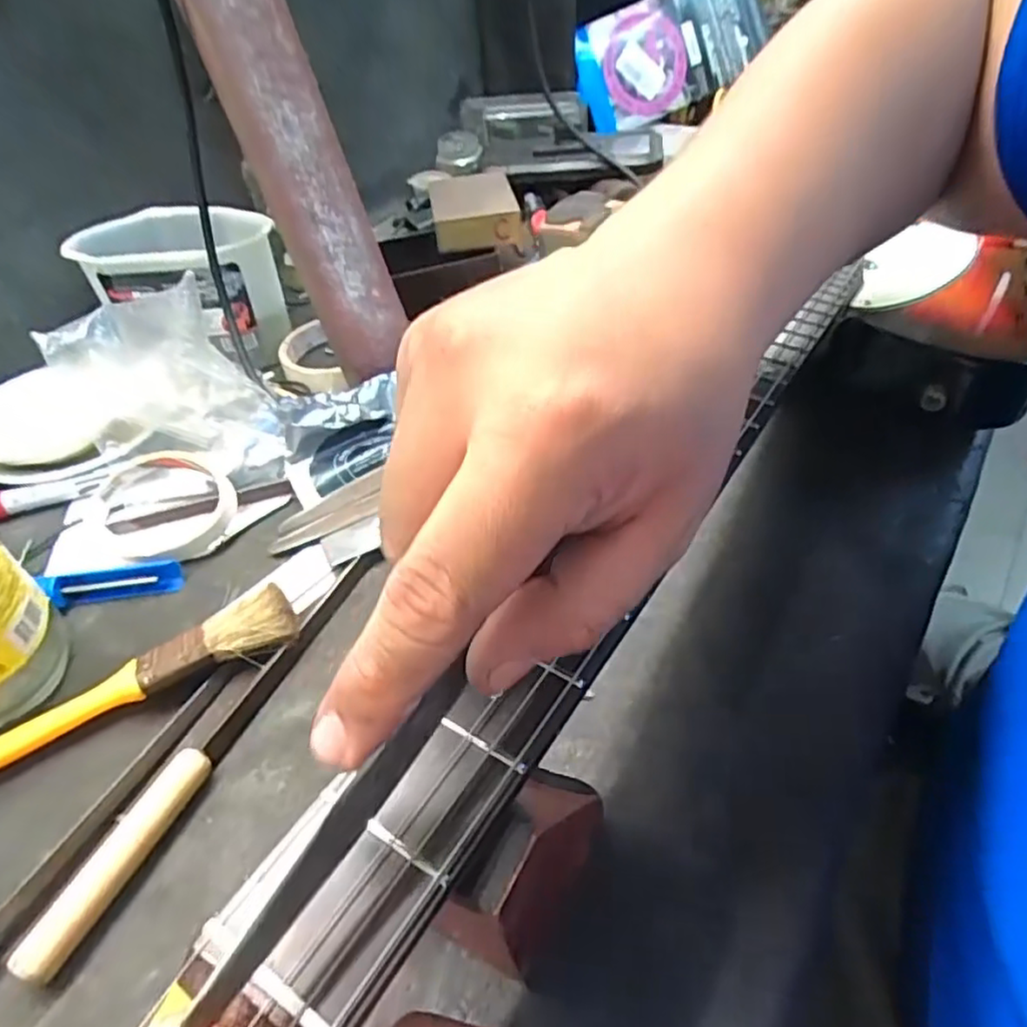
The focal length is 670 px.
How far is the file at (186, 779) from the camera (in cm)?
30.7
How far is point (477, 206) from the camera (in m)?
0.557
